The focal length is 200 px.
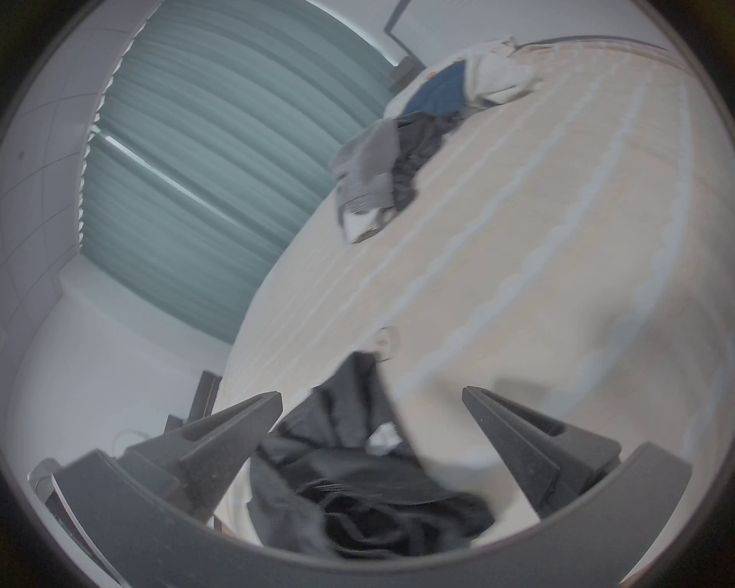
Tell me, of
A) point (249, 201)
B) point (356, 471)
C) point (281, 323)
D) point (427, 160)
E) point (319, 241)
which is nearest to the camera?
point (356, 471)

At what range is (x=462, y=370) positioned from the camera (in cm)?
12.8

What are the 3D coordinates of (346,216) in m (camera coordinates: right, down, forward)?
(-0.040, -0.148, 0.366)

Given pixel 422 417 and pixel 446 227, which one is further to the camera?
pixel 446 227

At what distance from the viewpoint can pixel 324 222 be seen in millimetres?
745

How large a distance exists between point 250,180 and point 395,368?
5.451ft

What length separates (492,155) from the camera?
199 mm

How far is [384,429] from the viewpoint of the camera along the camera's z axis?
0.483ft

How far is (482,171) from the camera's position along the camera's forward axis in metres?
0.20

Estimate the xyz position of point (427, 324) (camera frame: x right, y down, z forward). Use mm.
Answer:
(53, 26, 171)

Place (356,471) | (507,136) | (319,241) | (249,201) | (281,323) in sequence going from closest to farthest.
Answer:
(356,471)
(507,136)
(281,323)
(319,241)
(249,201)

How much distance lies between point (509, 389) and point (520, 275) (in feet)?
0.26

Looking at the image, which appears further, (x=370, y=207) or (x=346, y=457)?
(x=370, y=207)

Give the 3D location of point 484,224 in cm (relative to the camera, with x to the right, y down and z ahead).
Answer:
(11.3, -6.7, 17.0)

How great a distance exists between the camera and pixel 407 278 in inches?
8.68

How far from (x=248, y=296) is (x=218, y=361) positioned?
101.5cm

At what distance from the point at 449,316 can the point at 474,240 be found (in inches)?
3.04

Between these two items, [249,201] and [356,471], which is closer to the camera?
[356,471]

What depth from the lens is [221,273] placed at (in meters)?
1.66

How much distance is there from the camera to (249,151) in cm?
109.6

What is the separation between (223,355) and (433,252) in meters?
2.83

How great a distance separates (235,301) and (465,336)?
2.31 metres

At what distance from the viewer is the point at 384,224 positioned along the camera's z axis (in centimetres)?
32.2
